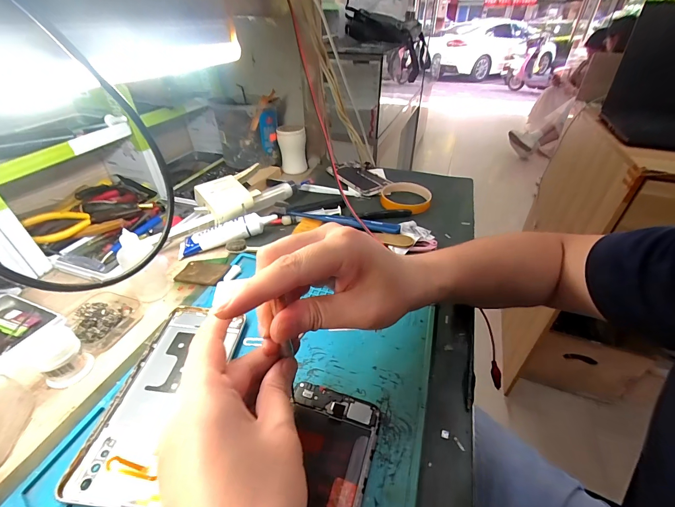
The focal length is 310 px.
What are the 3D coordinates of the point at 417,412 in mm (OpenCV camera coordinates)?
(63, 124, 243)

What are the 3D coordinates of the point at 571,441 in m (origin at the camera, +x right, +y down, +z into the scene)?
(0.708, 0.566, 0.937)

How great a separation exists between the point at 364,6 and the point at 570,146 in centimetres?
119.2

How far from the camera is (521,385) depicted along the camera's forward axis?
40.95 inches

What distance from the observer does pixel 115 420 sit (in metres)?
0.23

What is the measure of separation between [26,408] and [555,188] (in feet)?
3.80

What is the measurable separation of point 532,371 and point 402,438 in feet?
3.37

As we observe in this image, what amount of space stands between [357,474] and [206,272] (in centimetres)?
27.0

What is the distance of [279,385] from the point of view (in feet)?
0.63

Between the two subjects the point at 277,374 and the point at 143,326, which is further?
the point at 143,326

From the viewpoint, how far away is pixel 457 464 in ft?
0.71

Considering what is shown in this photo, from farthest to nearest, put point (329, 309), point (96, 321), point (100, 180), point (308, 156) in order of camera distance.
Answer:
1. point (308, 156)
2. point (100, 180)
3. point (96, 321)
4. point (329, 309)

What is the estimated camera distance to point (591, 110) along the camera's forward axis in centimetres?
87.8

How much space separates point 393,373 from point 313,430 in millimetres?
83

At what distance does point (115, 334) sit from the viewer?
0.31 meters

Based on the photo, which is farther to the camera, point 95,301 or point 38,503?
point 95,301

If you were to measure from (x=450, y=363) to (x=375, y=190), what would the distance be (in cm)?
34.1

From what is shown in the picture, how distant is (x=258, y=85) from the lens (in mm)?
633

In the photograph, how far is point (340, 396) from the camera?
0.810 feet

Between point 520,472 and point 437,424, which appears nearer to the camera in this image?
point 437,424

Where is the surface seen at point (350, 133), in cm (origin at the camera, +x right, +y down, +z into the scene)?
(2.4, -21.7, 56.3)

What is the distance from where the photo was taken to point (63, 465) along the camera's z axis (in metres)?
0.21

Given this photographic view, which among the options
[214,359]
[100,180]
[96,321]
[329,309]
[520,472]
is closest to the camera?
[214,359]
